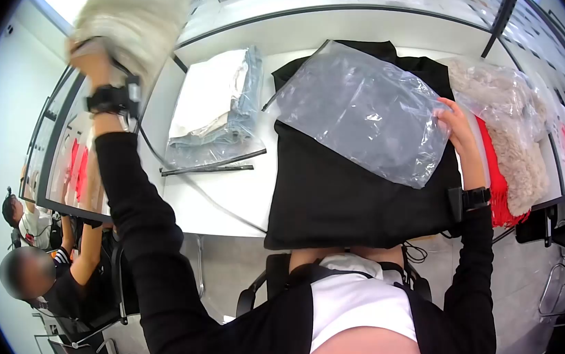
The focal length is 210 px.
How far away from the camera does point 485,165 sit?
31.3 cm

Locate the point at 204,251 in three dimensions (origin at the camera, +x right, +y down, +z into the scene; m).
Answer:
(-0.464, 0.434, 1.128)

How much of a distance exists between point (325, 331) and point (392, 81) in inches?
17.72

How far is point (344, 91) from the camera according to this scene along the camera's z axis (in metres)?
0.407

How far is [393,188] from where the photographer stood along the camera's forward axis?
0.360 m

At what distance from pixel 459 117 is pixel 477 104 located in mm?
107

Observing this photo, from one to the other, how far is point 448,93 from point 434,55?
14.1 centimetres

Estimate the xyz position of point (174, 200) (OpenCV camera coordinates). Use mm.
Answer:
(-273, 59, 484)

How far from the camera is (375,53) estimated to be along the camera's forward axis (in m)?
0.421

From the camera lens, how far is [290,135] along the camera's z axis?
0.430 meters

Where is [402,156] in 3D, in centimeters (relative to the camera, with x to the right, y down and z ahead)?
(22.2, -3.9, 34.5)

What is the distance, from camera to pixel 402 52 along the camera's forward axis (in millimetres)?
423

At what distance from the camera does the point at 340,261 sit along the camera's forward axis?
0.443 metres

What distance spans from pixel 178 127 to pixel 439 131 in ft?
1.811

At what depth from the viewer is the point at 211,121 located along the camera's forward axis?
0.419 m

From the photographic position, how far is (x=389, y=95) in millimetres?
368
